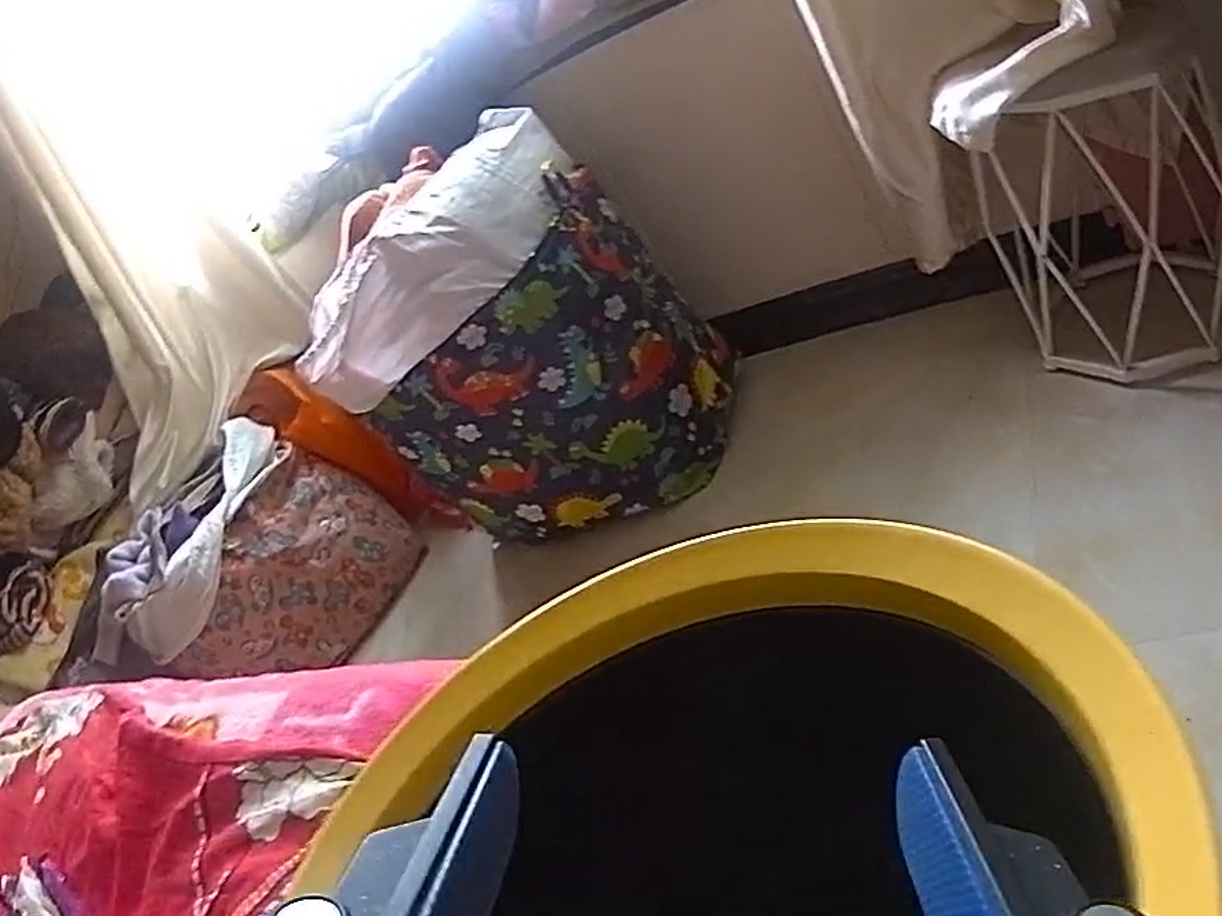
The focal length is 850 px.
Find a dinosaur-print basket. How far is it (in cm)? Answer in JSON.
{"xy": [579, 402], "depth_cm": 117.4}
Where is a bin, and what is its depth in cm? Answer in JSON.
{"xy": [710, 720], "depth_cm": 29.6}
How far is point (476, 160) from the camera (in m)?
1.07
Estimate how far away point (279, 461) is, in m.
1.45
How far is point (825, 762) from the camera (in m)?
0.29
